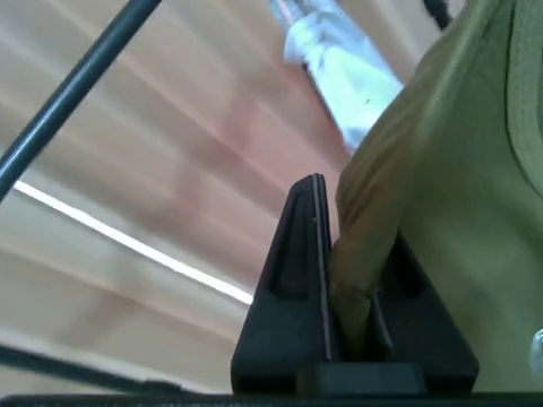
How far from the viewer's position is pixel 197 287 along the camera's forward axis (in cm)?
78.6

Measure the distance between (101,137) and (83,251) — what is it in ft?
0.667

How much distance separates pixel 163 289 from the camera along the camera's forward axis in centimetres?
75.8

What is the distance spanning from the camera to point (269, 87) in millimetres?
747

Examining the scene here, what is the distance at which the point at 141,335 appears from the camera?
2.553ft

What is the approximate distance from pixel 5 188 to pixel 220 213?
0.432 metres

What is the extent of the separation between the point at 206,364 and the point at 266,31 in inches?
29.22

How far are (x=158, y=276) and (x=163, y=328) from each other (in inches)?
5.33

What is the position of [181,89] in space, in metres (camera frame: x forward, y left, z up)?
(0.675, 0.160, 0.206)

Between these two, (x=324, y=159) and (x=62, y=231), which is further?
(x=324, y=159)

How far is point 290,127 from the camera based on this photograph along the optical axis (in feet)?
2.588

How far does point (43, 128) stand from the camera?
14.46 inches

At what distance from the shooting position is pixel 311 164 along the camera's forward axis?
2.774 ft

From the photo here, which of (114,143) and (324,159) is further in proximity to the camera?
(324,159)

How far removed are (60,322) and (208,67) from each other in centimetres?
53.5

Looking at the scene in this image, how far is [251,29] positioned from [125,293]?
1.847 ft

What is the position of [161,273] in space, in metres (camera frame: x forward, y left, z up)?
(0.741, 0.214, -0.136)

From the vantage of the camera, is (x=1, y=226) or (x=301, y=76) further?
(x=301, y=76)

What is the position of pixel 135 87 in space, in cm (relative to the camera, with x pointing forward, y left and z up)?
(64.0, 22.9, 19.7)

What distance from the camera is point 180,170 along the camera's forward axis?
70.8cm

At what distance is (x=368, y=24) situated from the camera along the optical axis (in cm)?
82.4
